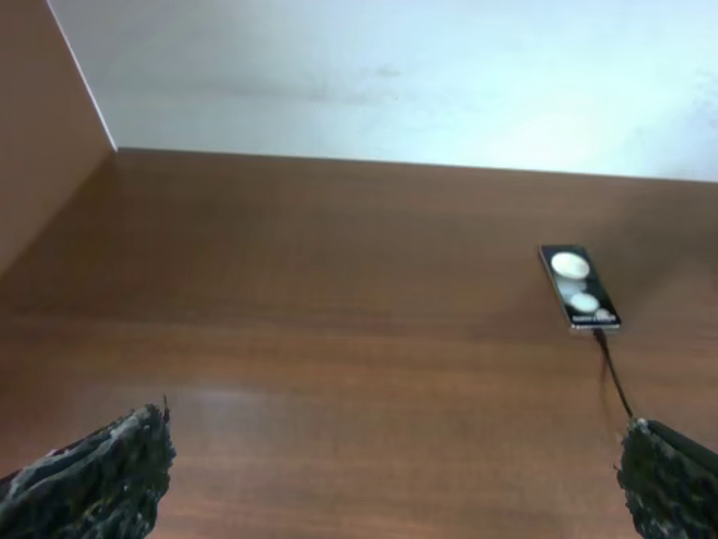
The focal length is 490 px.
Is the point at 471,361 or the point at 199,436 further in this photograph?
the point at 471,361

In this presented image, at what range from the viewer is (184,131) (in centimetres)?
91.6

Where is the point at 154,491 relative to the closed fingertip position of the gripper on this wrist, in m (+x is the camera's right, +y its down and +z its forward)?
(-0.046, 0.007, -0.001)

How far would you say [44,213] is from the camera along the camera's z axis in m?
0.80

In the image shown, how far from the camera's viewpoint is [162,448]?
0.10 meters

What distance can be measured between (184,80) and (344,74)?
0.893 feet

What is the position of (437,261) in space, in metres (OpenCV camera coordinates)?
(0.119, -0.012, 0.719)

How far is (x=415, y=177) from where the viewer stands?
2.899ft

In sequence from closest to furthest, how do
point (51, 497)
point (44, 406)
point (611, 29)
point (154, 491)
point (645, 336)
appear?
point (51, 497)
point (154, 491)
point (44, 406)
point (645, 336)
point (611, 29)

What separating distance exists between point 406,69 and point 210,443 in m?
0.63

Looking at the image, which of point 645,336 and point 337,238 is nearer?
point 645,336

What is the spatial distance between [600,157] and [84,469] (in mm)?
968

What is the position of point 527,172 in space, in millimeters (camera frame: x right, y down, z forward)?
(320, -183, 893)

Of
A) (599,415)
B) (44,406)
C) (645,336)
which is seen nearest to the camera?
(599,415)

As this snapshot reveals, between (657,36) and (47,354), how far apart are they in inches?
38.25

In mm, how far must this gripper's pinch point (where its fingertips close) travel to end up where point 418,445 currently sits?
445

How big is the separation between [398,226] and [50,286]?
0.50 meters

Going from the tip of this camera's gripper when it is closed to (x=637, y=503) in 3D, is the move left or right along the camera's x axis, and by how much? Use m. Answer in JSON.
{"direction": "right", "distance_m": 0.047}

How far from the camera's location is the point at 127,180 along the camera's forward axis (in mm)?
888

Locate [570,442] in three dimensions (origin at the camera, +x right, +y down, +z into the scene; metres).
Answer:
(0.229, 0.187, 0.502)

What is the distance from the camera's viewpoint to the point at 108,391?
1.883 ft

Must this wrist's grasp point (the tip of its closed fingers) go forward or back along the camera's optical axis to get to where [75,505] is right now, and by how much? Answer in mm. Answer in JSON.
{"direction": "back", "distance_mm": 22}

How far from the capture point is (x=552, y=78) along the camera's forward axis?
2.568 feet

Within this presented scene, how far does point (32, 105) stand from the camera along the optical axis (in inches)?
30.06

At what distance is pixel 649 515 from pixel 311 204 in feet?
2.53

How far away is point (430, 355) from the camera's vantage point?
59.4cm

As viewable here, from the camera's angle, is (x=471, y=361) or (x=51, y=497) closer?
(x=51, y=497)
